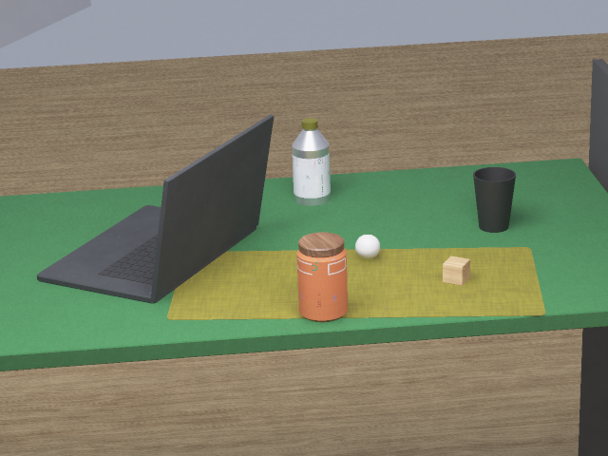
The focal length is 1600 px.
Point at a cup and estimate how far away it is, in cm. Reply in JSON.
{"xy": [494, 198], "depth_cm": 279.7}
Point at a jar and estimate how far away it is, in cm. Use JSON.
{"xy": [322, 276], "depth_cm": 247.8}
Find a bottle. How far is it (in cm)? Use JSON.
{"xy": [311, 165], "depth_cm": 295.0}
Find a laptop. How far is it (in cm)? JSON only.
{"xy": [187, 226], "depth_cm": 261.4}
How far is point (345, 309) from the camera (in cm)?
252.2
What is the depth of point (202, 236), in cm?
268.0
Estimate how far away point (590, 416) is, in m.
3.315
